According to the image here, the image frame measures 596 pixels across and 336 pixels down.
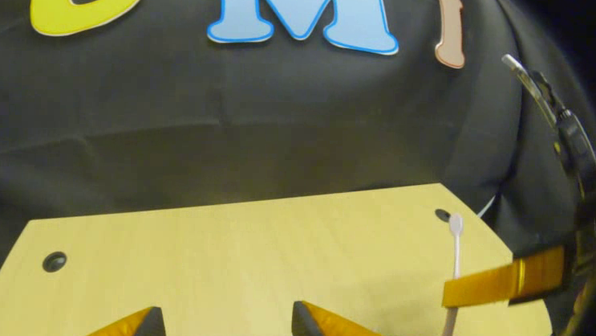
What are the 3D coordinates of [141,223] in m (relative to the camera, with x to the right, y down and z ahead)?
(-0.314, 0.123, 0.432)

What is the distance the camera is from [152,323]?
0.09 meters

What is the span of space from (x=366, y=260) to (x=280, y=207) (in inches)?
8.95

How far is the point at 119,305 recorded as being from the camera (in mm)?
243

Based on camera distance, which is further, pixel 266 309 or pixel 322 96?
pixel 322 96

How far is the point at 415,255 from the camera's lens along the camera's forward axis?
458mm

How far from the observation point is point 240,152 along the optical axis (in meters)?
0.46

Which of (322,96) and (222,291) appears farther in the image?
(322,96)

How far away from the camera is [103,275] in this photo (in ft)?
0.93

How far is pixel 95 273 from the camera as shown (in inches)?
11.09

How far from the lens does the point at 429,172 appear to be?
63.1cm

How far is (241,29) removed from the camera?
37.0cm

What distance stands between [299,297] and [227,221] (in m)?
0.23

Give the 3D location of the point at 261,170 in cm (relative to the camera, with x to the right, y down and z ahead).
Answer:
(-7.0, 0.6, 49.1)

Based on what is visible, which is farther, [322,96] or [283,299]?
[322,96]

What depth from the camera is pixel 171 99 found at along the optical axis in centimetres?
38.5

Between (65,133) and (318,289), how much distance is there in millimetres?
569

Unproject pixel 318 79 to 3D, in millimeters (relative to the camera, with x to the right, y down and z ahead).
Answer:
(47, -182, 444)

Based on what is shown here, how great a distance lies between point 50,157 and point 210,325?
49.1cm

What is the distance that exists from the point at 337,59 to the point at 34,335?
728mm

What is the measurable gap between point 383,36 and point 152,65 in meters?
0.44
